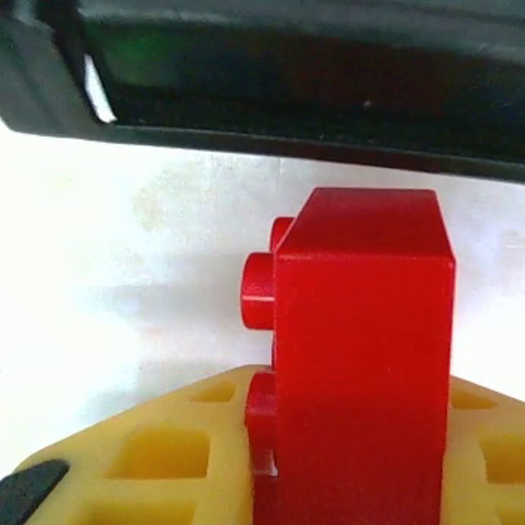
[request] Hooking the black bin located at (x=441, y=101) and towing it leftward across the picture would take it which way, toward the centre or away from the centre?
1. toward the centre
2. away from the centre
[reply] 1. toward the centre
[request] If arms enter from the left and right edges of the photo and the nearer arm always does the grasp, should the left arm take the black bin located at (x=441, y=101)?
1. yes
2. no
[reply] 2. no
